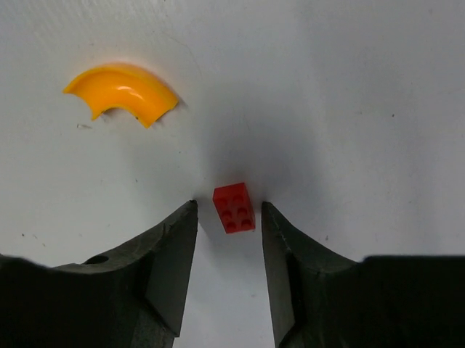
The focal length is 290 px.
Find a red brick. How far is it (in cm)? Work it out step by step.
Position in the image: (234, 207)
Edges: (227, 185), (239, 231)
Apparent span = √((239 - 227)² + (231 - 185)²) = 48 px
True span ≈ 2.5 cm
Distance from the camera = focal length × true span / apparent span = 290 × 2.5 / 48 = 15.1 cm
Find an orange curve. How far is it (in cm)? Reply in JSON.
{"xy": [121, 88], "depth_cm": 11.3}
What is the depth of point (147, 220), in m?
0.16
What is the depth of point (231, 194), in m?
0.14
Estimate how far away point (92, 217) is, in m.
0.16
